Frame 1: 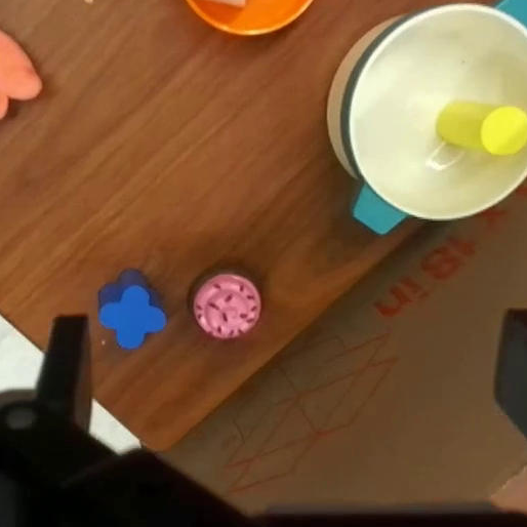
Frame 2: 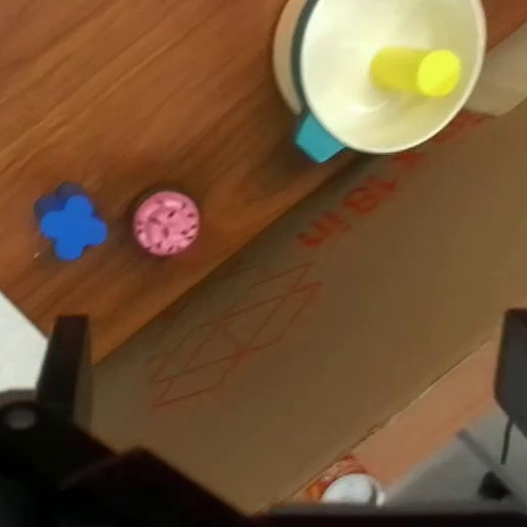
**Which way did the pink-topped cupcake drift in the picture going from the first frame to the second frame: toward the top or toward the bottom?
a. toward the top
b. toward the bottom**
a

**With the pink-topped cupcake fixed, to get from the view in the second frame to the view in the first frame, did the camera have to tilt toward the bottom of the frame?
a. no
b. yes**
a

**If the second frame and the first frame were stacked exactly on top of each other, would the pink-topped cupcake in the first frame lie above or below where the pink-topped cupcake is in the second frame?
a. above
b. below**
b

